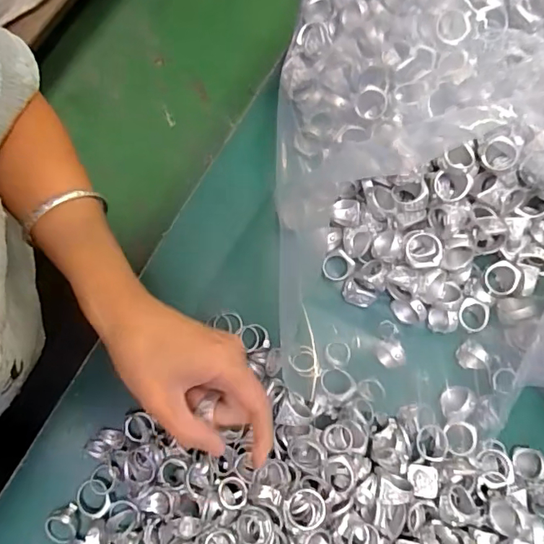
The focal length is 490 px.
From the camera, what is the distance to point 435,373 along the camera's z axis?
423 millimetres

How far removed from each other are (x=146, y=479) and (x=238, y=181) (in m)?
0.24

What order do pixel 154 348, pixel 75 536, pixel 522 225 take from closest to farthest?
pixel 154 348
pixel 75 536
pixel 522 225

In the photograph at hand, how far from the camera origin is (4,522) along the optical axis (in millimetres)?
355

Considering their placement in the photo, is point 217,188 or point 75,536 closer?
point 75,536

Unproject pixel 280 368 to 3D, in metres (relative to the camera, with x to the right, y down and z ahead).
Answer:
(0.005, 0.075, 0.395)

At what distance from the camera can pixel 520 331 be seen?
41.8 cm

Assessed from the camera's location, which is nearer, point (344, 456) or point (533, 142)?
point (344, 456)

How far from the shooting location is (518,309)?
1.371 ft

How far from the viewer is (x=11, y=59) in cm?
31.0

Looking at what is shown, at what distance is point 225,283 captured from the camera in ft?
1.34

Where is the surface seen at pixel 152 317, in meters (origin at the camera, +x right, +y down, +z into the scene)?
(-0.074, 0.027, 0.294)

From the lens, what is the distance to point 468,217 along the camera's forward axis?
394 millimetres

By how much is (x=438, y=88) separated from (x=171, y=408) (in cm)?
31.5

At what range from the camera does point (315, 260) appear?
1.362 ft

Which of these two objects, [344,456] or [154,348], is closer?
[154,348]

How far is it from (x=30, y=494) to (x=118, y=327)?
7.01 inches

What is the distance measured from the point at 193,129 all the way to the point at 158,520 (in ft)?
3.27

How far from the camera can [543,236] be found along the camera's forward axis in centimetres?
42.0

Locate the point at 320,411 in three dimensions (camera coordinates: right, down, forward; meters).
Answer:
(0.035, 0.105, 0.384)

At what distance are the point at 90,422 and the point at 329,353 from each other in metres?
0.20

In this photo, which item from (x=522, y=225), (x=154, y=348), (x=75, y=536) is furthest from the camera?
(x=522, y=225)

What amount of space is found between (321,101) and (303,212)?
94 millimetres
